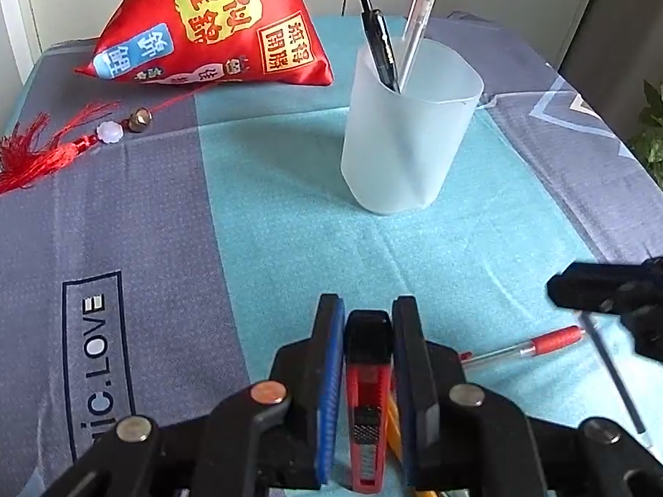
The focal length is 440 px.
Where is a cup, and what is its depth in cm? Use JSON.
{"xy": [408, 132], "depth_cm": 24.0}
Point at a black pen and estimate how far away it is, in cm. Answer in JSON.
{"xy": [379, 39], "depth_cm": 24.8}
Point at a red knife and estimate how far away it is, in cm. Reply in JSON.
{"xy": [368, 404], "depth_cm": 12.4}
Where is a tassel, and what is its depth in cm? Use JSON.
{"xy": [42, 154], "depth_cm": 25.6}
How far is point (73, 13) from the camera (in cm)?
52.2
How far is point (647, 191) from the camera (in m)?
0.370
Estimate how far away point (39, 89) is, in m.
0.314
